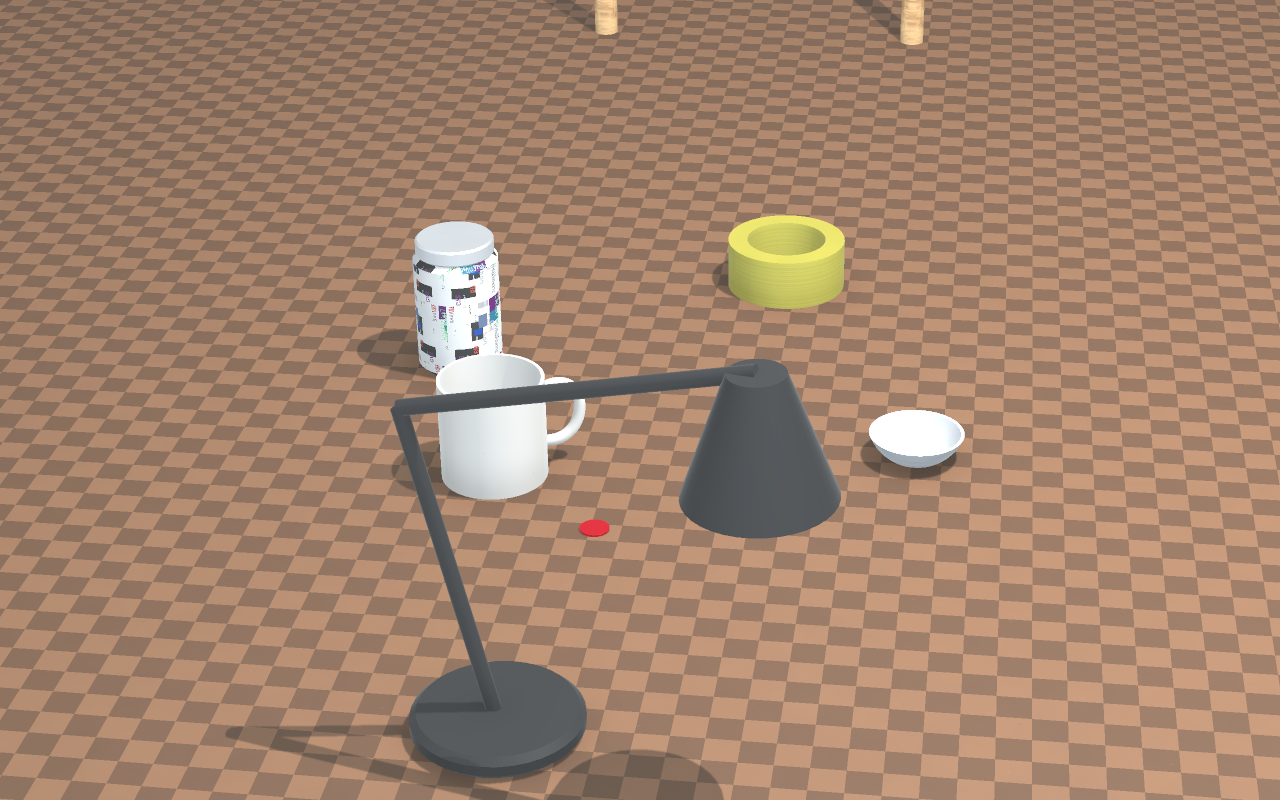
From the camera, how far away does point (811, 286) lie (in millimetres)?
2302

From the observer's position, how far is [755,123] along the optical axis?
2.729m

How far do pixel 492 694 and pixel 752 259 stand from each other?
2.357 ft

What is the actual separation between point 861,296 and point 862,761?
0.743m

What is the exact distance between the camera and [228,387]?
86.08 inches

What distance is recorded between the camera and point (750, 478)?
1.508 meters

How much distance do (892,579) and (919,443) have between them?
213mm

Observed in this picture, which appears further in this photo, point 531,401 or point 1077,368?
point 1077,368

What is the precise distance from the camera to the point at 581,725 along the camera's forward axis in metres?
1.698

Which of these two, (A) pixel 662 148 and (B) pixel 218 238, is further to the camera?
(A) pixel 662 148

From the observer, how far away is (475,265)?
2.145 metres

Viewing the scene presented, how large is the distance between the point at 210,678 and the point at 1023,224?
1066mm

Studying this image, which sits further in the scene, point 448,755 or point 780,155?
point 780,155

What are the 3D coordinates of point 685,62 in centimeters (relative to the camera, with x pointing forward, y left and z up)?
(290.6, -5.5, 40.8)

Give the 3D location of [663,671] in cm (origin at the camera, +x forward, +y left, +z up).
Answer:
(177.9, -1.7, -20.1)

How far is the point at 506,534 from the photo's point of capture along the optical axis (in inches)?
76.90

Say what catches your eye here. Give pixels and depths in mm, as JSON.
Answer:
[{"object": "coin", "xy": [594, 528], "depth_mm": 1955}]

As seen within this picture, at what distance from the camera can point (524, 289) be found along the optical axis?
7.732ft
